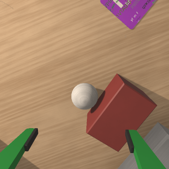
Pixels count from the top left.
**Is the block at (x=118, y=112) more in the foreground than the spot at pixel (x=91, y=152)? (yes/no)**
yes

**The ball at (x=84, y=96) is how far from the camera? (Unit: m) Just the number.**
0.196

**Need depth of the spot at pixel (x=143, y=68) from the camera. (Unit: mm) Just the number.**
218

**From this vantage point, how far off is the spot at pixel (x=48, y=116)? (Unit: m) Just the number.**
0.243

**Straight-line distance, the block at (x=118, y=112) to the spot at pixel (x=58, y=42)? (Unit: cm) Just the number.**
11.8

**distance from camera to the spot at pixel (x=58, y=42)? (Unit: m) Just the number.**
0.215

